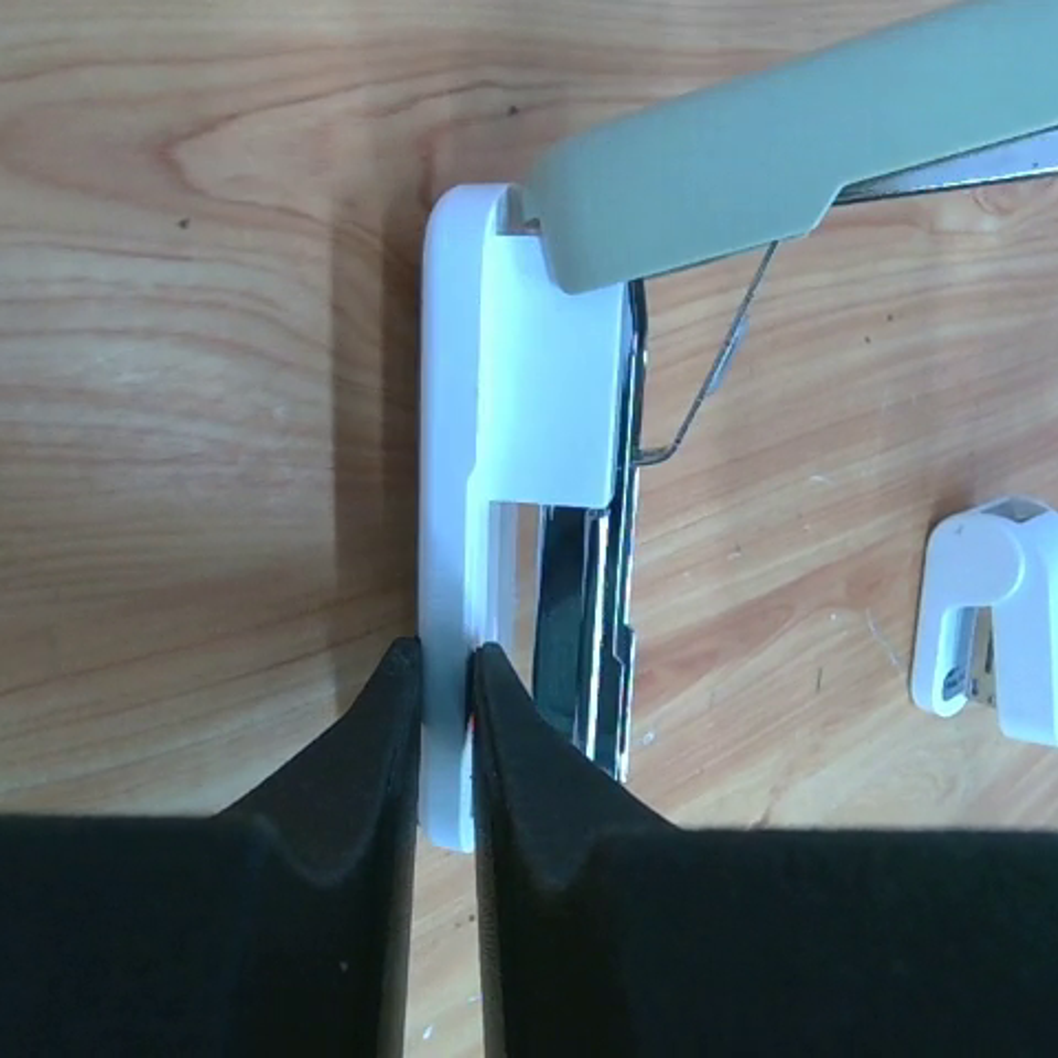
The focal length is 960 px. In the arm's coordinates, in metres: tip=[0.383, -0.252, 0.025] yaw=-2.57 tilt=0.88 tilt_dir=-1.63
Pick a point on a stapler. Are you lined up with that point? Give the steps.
Stapler: at (1006, 89)
Spot straight below the gripper: (390, 631)
Gap right in the image ≈ 0.030 m
Gap up in the image ≈ 0.077 m
Image right, in the arm's axes = (cos(yaw), sin(yaw)) = (cos(-2.57), sin(-2.57)) = (-0.841, -0.541)
Image up, in the arm's axes = (-sin(yaw), cos(yaw)) = (0.541, -0.841)
Move = gap right · image right + gap up · image up = 0.030 · (-0.841, -0.541) + 0.077 · (0.541, -0.841) = (0.016, -0.081) m
Goal = tip + move = (0.383, -0.252) + (0.016, -0.081) = (0.399, -0.333) m
Distance to move = √(0.016² + (-0.081)²) = 0.083 m
Lined up (within 0.02 m)? 0.083 ≥ 0.02, so no
